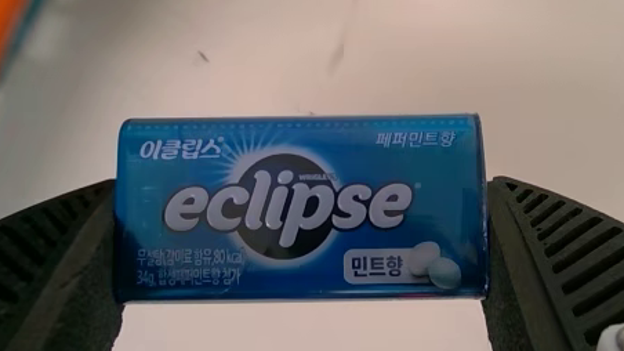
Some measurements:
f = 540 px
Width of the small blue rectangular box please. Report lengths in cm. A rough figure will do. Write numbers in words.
four centimetres

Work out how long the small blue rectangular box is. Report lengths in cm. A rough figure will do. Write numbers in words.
seven centimetres

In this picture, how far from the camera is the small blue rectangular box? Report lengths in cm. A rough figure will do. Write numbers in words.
ten centimetres

